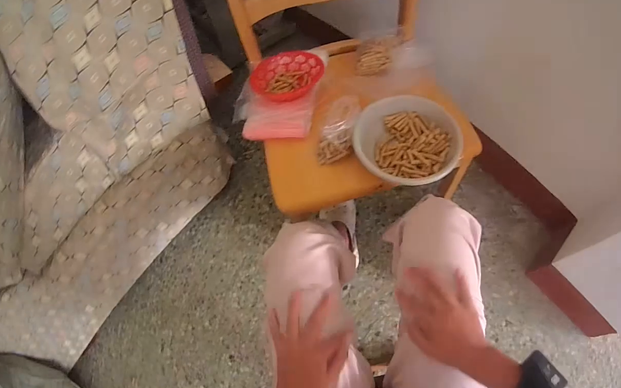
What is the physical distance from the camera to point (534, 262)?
811mm

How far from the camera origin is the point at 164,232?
98.1 centimetres

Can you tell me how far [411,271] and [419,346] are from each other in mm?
112

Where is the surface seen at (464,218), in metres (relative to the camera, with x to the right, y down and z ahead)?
(0.229, 0.036, 0.433)

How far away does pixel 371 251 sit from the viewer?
976 mm

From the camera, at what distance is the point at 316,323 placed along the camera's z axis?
416 millimetres

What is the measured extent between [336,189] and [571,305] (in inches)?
35.70

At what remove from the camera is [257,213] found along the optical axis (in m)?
1.094

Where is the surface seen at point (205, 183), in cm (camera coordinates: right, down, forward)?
(-34.2, -3.6, 98.6)

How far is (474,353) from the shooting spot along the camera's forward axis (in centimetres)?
33.2

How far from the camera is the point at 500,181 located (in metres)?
0.943

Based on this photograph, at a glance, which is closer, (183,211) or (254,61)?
(254,61)

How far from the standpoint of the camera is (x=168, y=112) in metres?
0.683

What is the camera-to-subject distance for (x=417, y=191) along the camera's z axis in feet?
3.344

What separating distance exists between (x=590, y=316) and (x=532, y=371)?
2.637ft

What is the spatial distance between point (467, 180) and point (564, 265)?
1.489 ft

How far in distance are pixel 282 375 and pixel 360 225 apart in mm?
694

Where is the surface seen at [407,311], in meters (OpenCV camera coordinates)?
(0.138, 0.173, 0.425)

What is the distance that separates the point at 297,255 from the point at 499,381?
32.8 centimetres

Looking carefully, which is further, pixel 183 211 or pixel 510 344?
pixel 183 211
